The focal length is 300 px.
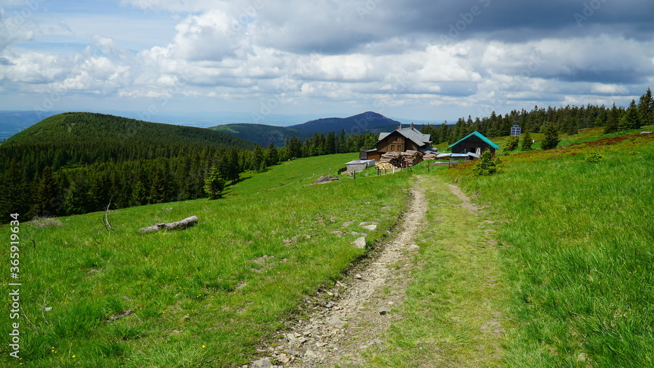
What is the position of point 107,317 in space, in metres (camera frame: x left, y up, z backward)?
(4.49, -2.73, -6.11)

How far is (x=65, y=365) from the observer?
14.9 ft

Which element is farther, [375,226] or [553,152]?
[553,152]

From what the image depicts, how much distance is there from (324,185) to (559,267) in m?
25.8

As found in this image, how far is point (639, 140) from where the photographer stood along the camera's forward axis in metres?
36.5

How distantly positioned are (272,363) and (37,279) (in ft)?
22.2

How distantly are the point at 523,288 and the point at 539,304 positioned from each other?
0.76 m

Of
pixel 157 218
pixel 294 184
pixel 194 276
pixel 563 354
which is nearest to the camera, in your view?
pixel 563 354

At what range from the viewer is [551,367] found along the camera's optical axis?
13.2ft

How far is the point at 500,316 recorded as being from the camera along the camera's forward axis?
5715mm

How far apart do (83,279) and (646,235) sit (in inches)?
535

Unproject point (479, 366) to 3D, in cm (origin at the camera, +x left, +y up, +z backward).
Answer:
(-229, -273, -447)

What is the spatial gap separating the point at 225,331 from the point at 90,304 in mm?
3105

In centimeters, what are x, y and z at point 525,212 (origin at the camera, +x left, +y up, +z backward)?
(-798, -113, -1202)

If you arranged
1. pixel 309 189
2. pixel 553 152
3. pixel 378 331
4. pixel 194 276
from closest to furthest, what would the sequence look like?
pixel 378 331
pixel 194 276
pixel 309 189
pixel 553 152

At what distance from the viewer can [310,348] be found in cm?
549

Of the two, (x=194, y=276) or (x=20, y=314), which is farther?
(x=194, y=276)

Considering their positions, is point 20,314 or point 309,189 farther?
point 309,189

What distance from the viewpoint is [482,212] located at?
49.2ft

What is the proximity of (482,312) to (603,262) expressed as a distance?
8.59 feet

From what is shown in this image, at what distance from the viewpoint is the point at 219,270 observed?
820cm

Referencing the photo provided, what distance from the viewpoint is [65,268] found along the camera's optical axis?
8.15 m

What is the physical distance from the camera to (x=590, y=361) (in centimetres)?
396
